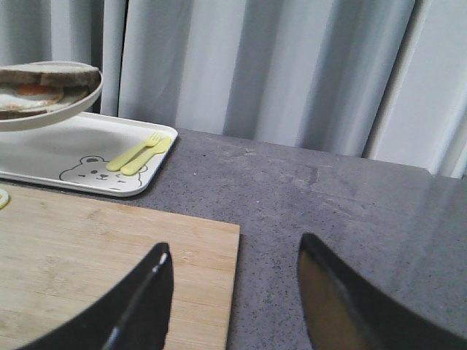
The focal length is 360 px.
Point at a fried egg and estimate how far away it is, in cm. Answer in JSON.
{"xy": [17, 98], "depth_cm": 48.1}
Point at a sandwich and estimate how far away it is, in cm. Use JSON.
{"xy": [34, 89], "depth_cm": 48.3}
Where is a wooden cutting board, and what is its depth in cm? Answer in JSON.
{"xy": [68, 247], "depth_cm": 37.0}
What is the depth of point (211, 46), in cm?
70.8
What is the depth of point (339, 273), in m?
0.087
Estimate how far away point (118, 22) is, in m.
0.682
